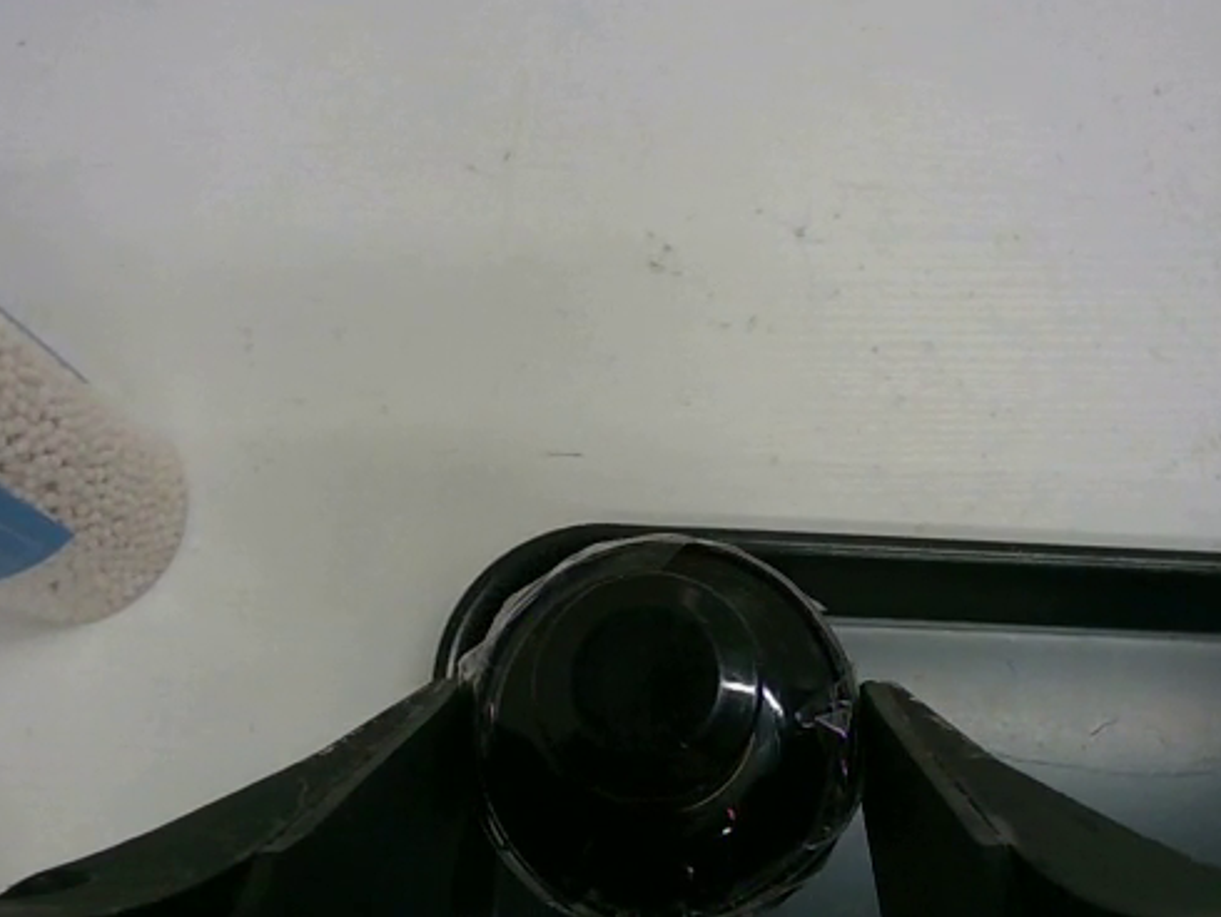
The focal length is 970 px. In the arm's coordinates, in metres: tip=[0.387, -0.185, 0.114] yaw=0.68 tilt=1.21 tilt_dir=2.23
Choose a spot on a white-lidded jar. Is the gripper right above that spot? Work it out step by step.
White-lidded jar: pixel (51, 502)
Spot straight below the gripper: (663, 705)
Error right in the picture ≈ -0.132 m
Error up in the picture ≈ 0.054 m
Picture right, in the arm's axes = (cos(yaw), sin(yaw)) = (cos(0.68), sin(0.68)) = (0.778, 0.629)
Picture up, in the arm's axes = (-sin(yaw), cos(yaw)) = (-0.629, 0.778)
Move = error right × picture right + error up × picture up = -0.132 × (0.778, 0.629) + 0.054 × (-0.629, 0.778) = (-0.137, -0.041) m
New position = tip + move = (0.387, -0.185) + (-0.137, -0.041) = (0.250, -0.226) m
Distance to move = √((-0.137)² + (-0.041)²) = 0.143 m
Lined up (within 0.02 m)? 0.143 ≥ 0.02, so no
